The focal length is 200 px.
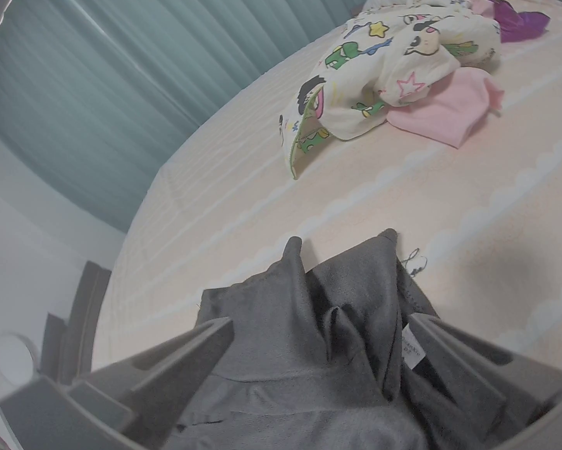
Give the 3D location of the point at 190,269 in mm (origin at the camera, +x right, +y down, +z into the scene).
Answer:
(-138, 67, 294)

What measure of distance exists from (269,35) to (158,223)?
4.308 feet

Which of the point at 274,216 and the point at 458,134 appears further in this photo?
the point at 274,216

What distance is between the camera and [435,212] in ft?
0.387

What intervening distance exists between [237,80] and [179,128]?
0.600 m

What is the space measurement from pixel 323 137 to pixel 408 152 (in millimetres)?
107

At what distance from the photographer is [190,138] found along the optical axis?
103.6 cm

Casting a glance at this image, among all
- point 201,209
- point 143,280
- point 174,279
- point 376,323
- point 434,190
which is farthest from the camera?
point 143,280

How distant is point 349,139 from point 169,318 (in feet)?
1.147

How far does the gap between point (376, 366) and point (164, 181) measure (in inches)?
38.44

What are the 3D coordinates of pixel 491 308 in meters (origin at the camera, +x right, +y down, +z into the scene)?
(0.116, 0.050, 0.070)

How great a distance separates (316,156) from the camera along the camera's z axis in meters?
0.236

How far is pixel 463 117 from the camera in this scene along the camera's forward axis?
0.113 metres

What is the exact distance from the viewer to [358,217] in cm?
15.9

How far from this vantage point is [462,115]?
4.45 inches

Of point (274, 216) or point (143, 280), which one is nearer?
point (274, 216)

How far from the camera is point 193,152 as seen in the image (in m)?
0.735

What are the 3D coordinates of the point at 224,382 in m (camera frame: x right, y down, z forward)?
(-0.053, 0.135, 0.147)

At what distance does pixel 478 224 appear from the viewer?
0.094 metres

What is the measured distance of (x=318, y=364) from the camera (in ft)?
0.348

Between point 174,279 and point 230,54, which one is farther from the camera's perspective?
point 230,54

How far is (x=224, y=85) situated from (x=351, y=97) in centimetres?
144.9

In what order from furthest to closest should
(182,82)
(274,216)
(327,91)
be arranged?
1. (182,82)
2. (274,216)
3. (327,91)
